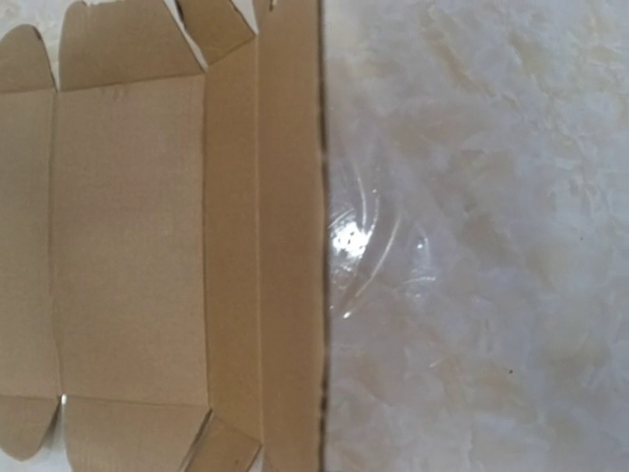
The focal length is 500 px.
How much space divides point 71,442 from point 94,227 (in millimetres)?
121

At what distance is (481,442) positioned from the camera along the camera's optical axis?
0.25 meters

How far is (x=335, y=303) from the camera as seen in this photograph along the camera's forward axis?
269mm

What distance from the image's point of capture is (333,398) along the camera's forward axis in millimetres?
259

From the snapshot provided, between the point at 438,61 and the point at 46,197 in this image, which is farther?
the point at 438,61

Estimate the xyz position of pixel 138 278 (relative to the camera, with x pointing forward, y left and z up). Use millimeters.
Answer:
(263, 93, -23)

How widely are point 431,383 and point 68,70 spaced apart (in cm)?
26.7

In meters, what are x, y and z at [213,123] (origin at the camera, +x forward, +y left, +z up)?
(0.259, 0.051, 0.060)

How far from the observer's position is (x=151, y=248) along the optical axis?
0.866 ft

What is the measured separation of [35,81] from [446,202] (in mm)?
248

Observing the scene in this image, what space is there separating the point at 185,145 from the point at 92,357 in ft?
0.42

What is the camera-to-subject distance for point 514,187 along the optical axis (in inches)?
11.19

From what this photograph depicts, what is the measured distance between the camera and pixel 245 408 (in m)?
0.23

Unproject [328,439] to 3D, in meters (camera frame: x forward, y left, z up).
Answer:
(0.255, -0.010, -0.107)

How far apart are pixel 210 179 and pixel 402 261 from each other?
113mm

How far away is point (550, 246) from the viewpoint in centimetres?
27.6

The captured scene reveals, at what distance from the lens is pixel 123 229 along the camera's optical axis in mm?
266

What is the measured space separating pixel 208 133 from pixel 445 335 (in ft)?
0.55

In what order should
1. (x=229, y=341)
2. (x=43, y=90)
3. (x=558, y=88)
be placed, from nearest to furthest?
(x=229, y=341), (x=43, y=90), (x=558, y=88)

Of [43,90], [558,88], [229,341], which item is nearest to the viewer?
[229,341]

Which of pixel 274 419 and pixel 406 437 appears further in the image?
pixel 406 437

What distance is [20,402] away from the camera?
0.26 meters

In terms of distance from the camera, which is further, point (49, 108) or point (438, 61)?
point (438, 61)
